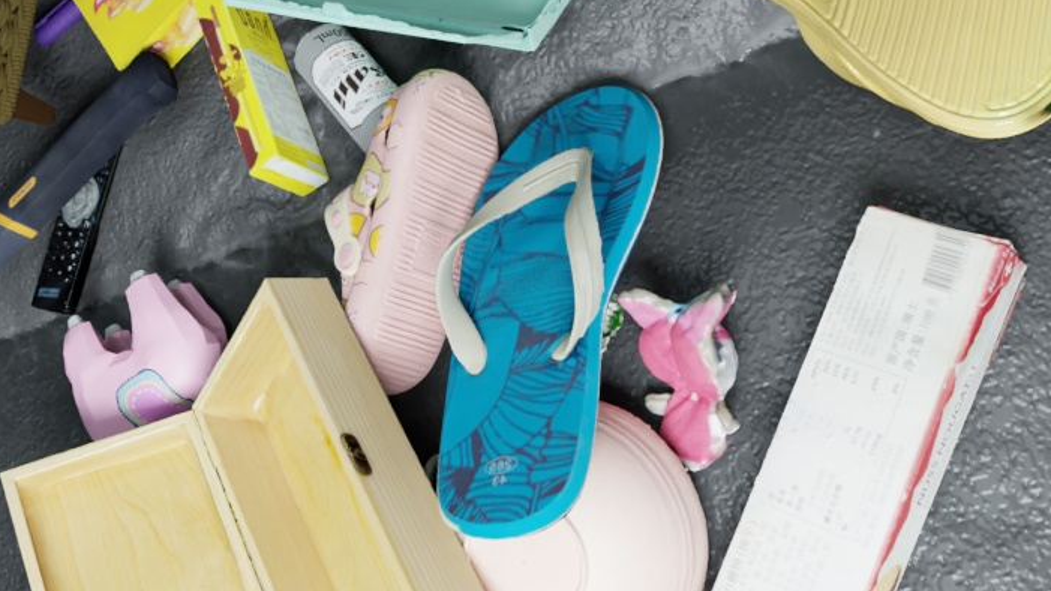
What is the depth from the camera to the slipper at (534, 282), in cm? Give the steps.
Opposite edges: (586, 87), (475, 539)
Actual span across the line of sight ≈ 25.0 cm
Span in the image = √((586 - 475)² + (539 - 87)²) = 465 px
Focal length ≈ 1380 px
Depth = focal length · actual span / span in the image = 1380 · 25.0 / 465 = 74.2 cm
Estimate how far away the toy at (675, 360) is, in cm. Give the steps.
Opposite edges: (693, 299), (700, 470)
Actual span across the line of sight ≈ 9.2 cm
Span in the image = √((700 - 693)² + (470 - 299)²) = 171 px
Depth = focal length · actual span / span in the image = 1380 · 9.2 / 171 = 74.2 cm
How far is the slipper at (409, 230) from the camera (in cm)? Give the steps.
Opposite edges: (467, 78), (379, 381)
Actual span across the line of sight ≈ 19.2 cm
Span in the image = √((467 - 379)² + (381 - 78)²) = 316 px
Depth = focal length · actual span / span in the image = 1380 · 19.2 / 316 = 83.8 cm
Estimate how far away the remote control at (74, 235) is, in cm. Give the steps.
Opposite edges: (115, 155), (70, 315)
Actual span across the line of sight ≈ 12.2 cm
Span in the image = √((115 - 70)² + (315 - 155)²) = 166 px
Depth = focal length · actual span / span in the image = 1380 · 12.2 / 166 = 101.4 cm
